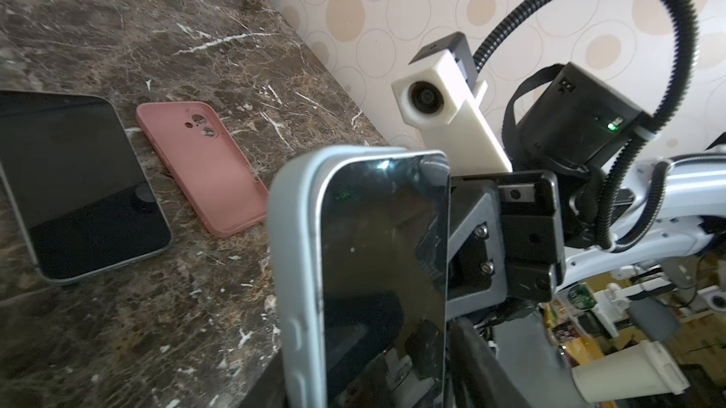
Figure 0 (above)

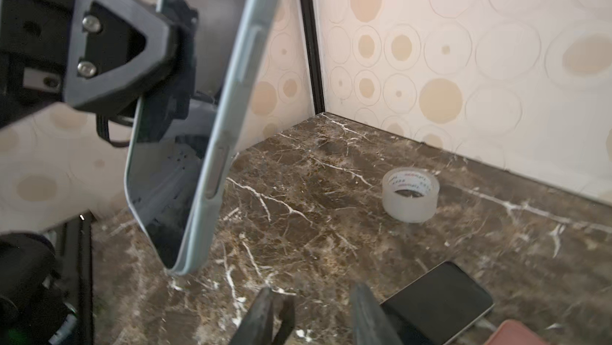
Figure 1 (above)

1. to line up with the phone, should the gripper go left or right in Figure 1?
Right
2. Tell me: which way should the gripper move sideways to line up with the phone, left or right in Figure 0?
Left
